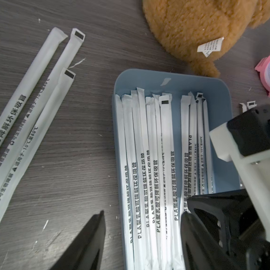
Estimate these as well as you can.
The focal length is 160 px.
sideways offset of the white bracket at (x=252, y=174) from fingertips (millimeters; positive means right) = 89
